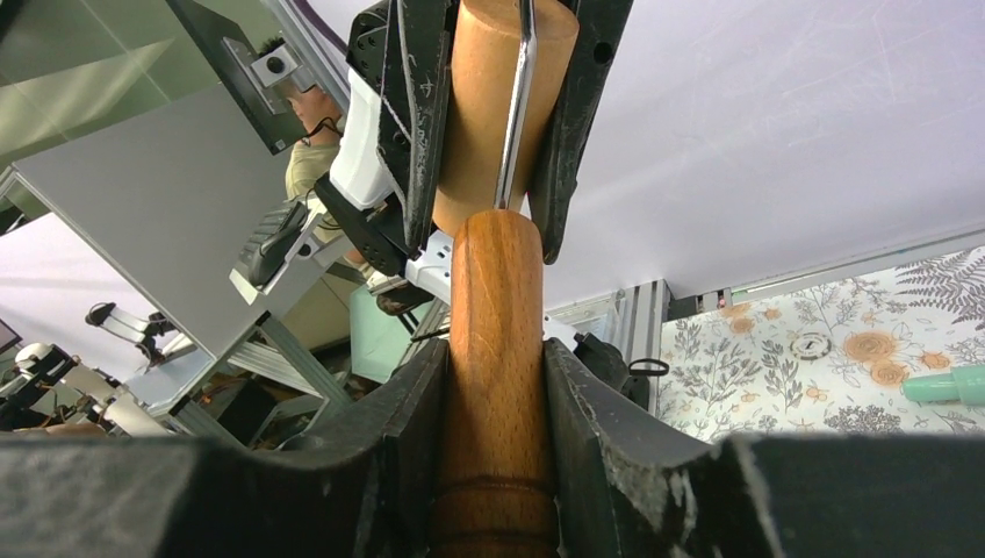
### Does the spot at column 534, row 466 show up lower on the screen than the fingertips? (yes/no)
Yes.

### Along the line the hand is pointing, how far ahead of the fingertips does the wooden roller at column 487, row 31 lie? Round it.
About 8 cm, forward only.

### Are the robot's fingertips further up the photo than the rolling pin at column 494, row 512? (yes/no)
Yes.

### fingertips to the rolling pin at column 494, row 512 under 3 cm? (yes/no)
no

